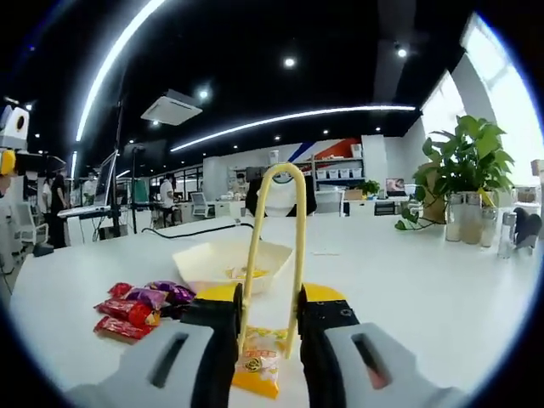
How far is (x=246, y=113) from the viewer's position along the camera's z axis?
3703 mm

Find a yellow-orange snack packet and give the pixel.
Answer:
(257, 365)

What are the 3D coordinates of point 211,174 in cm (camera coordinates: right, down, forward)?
(-183.5, -87.7, 531.9)

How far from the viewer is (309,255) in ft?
1.196

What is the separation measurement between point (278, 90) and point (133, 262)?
343.2cm

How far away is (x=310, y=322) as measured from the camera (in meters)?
0.061

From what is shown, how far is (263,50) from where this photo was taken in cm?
181.5

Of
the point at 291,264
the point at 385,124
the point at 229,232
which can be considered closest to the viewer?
the point at 291,264

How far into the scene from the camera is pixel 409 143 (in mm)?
3359

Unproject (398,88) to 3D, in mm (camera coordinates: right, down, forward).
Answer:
(2401, -2138, 2172)

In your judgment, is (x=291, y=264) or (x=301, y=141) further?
(x=301, y=141)

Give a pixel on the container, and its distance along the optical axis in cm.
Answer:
(226,259), 33.8 cm

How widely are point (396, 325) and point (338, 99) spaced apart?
395.3cm

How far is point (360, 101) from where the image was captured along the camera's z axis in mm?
2994

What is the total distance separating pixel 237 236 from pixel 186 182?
18.257 ft

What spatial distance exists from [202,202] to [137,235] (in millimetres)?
3170

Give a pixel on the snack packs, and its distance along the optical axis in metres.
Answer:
[136, 306], 0.124 metres

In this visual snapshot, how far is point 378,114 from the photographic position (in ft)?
10.963

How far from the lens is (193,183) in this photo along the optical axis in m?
5.395

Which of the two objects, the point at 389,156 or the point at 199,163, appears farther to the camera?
the point at 199,163
